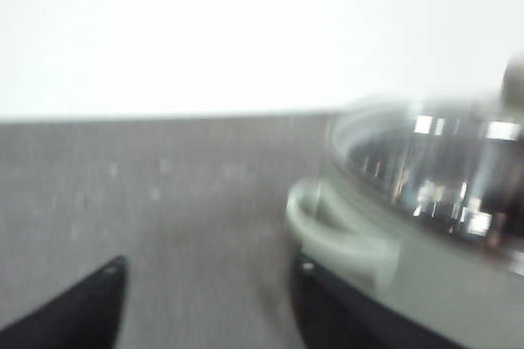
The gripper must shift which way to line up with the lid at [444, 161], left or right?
Right
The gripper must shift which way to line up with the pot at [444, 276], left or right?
Right
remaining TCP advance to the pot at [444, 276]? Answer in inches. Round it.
Around 3 inches
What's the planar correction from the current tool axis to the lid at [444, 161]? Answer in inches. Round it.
Right 8 inches, down 2 inches
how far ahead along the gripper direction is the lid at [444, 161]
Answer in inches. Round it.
Around 10 inches
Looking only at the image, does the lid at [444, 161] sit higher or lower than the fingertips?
Higher
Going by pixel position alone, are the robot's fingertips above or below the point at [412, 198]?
Below
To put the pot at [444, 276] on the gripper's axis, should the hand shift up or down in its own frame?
Down
